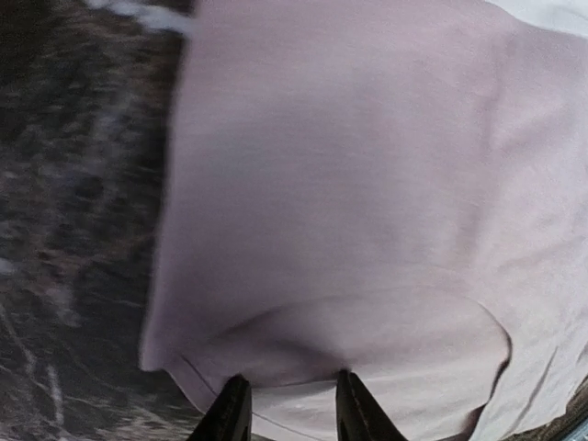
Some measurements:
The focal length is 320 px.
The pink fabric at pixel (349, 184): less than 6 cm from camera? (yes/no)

No.

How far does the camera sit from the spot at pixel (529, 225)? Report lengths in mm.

About 87 mm.

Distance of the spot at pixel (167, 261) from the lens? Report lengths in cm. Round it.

About 8 cm.

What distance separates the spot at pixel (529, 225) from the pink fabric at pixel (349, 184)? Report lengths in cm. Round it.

About 7 cm.

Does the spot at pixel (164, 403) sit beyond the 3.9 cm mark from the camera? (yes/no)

Yes.

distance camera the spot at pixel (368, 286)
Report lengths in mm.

About 87 mm.

